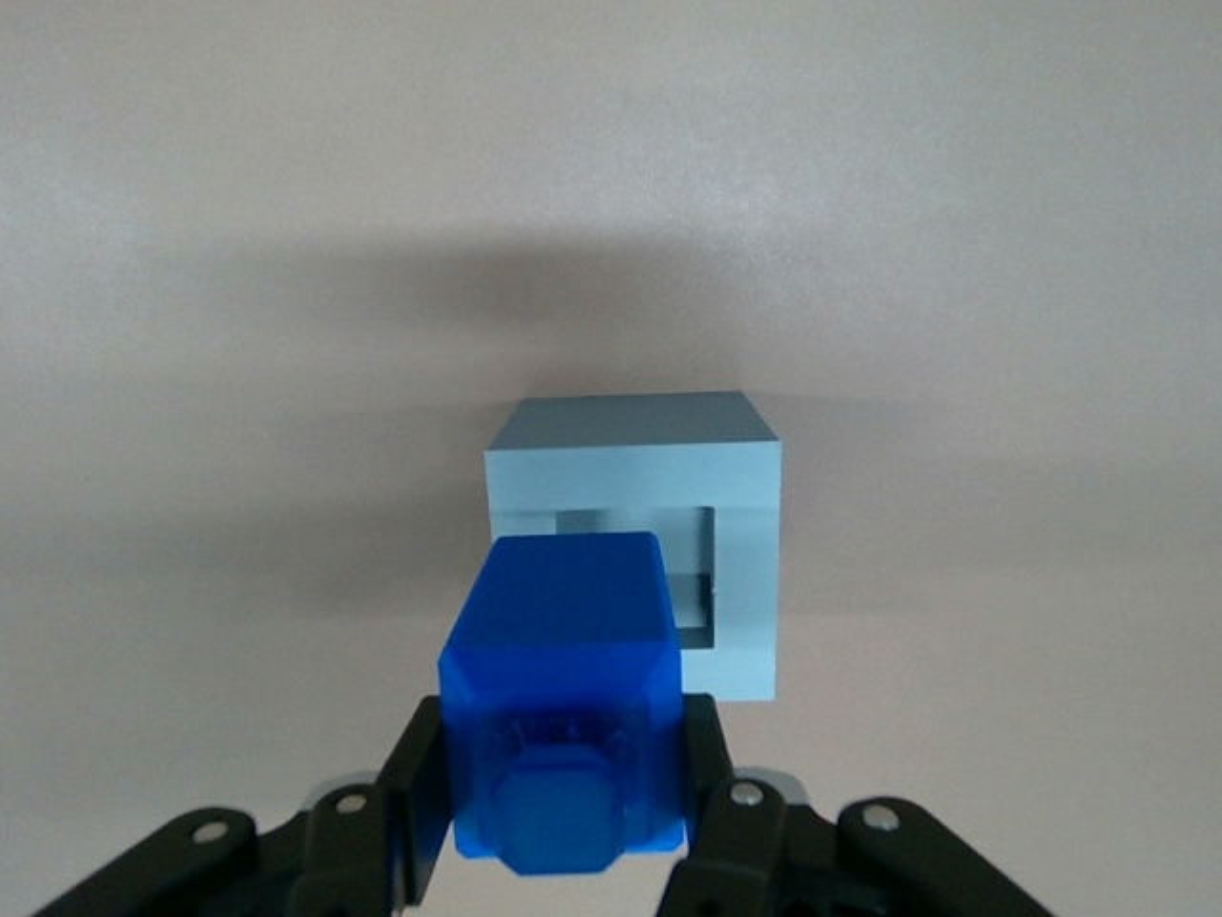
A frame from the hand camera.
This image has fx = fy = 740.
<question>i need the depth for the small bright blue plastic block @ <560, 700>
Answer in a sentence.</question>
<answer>Along the camera's viewing axis, the small bright blue plastic block @ <560, 700> is 141 millimetres out.</answer>
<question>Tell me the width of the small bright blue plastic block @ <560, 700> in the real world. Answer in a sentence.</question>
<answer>Edge to edge, the small bright blue plastic block @ <560, 700> spans 47 millimetres.</answer>
